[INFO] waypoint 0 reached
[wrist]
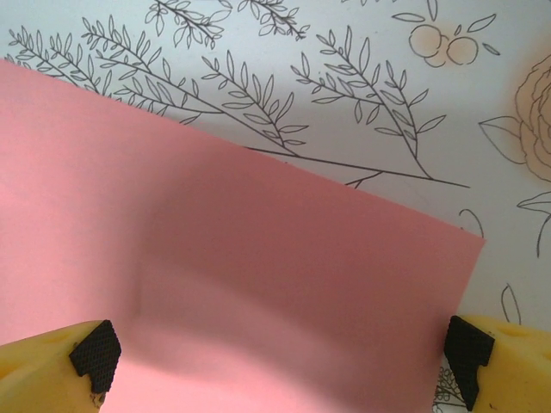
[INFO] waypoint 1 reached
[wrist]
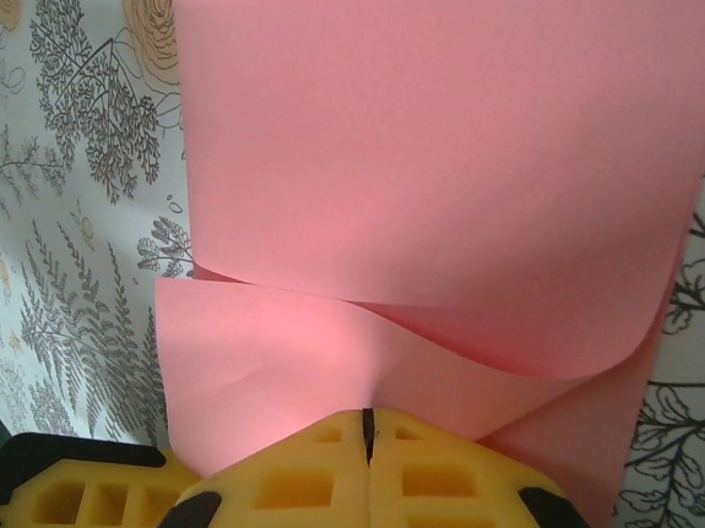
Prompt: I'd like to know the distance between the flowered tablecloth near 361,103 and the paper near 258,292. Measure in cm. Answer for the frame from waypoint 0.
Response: 6.4

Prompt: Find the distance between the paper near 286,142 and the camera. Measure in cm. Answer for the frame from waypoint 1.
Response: 9.3

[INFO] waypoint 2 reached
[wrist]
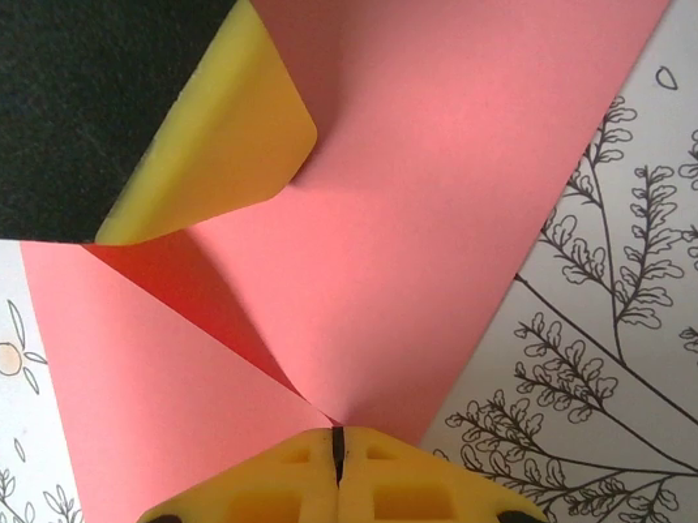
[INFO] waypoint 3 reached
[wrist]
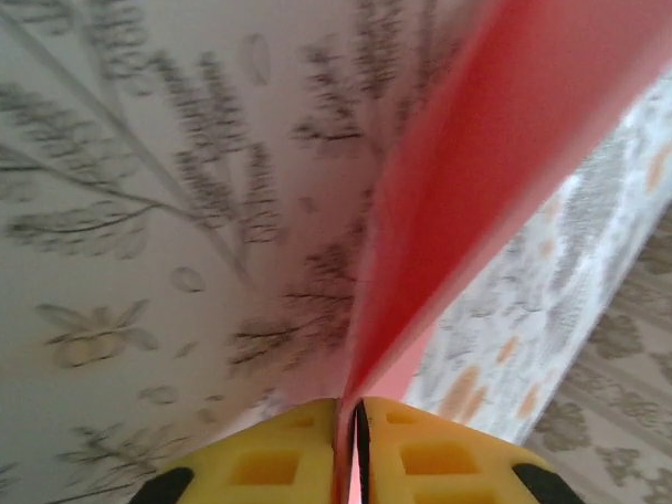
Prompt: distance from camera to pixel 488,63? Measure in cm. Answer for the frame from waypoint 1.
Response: 6.5

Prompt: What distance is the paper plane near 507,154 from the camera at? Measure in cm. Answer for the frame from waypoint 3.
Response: 11.0

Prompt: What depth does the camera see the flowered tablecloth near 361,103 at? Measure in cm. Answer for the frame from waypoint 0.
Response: 9.8

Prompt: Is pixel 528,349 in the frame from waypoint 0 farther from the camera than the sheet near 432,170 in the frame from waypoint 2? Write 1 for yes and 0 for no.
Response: 0

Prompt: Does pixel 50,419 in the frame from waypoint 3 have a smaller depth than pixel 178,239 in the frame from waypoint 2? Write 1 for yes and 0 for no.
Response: 1

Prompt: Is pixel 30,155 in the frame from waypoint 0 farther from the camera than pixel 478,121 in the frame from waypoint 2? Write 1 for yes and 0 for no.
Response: 1

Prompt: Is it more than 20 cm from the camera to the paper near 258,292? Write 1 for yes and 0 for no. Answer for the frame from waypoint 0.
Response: 0

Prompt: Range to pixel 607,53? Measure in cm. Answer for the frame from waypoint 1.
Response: 5.5

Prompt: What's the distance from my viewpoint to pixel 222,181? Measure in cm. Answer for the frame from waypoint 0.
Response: 10.4

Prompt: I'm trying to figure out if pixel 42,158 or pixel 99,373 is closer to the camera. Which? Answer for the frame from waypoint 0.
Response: pixel 99,373

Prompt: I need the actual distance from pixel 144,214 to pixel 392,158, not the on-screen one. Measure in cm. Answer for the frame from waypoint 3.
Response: 5.7

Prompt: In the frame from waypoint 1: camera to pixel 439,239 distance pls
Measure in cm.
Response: 7.7

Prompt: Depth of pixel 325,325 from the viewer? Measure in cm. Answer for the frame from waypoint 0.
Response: 9.9

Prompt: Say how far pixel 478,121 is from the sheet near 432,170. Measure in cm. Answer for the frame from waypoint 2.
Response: 1.1

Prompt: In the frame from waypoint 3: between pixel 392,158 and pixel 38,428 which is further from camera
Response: pixel 392,158

